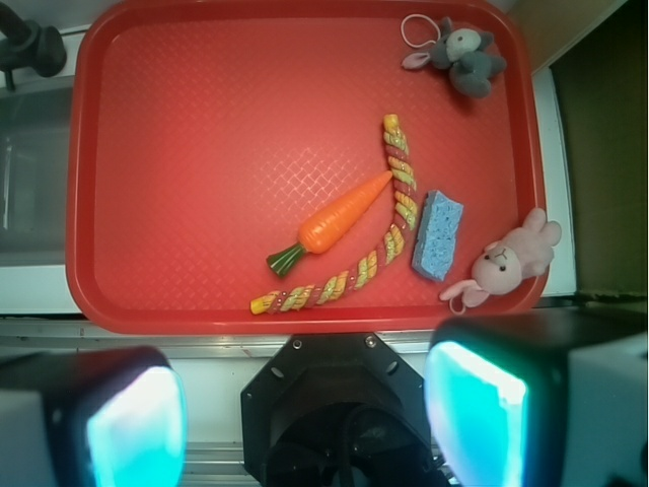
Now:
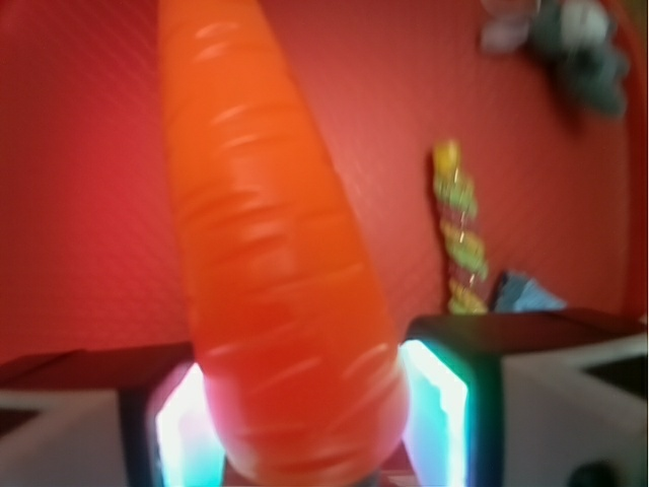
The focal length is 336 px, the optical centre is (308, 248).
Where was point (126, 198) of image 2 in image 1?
[204, 157]
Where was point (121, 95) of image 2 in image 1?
[201, 100]
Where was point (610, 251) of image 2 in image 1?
[498, 177]
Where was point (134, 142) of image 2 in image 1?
[209, 126]
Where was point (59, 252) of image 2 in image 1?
[161, 191]
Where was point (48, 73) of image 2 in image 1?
[153, 88]
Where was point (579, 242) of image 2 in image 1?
[475, 172]
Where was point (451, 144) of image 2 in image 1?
[392, 115]
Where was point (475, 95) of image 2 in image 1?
[402, 92]
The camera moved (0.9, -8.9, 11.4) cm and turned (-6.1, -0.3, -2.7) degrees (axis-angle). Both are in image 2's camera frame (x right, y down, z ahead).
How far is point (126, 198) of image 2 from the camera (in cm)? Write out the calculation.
Match in image 1: (204, 157)
Lens distortion: small
Without the rotation = (204, 157) rotated by (6.1, 0.3, 2.7) degrees = (208, 112)
Shift in y = 112 − 198 = -86 px
Pixels from centre = 112 − 248 = -136 px
Depth = (focal length × move down − pixels from centre × move ahead) ÷ shift = (336 × (-8.9) − (-136) × 11.4) ÷ (-86) = (-2990.4 − (-1550.4)) ÷ (-86) = -1440 ÷ (-86) = 16.7 cm
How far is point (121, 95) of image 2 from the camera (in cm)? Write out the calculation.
Match in image 1: (201, 100)
Lens distortion: too large to triangulate
Estimated depth ≈ 16.5 cm
